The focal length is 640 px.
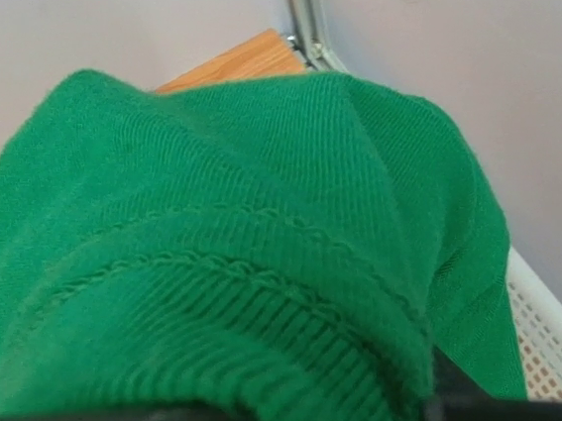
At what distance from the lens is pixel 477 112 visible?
19.78 inches

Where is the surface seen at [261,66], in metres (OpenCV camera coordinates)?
(-0.019, -0.162, 0.736)

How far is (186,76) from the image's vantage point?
2.449 ft

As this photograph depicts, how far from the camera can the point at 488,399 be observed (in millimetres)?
33

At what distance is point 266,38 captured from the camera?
2.478 feet

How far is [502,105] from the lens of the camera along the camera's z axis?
45.9 centimetres

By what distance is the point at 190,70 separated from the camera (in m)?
0.750

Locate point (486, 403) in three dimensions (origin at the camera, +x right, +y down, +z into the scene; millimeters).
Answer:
(11, 10, 33)

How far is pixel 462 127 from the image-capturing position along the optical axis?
54.1 centimetres

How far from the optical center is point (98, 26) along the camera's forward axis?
0.648 metres

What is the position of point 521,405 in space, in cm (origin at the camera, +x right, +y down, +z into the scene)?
(1.3, 1.0, 3.2)

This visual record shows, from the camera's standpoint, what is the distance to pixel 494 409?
3.2 cm
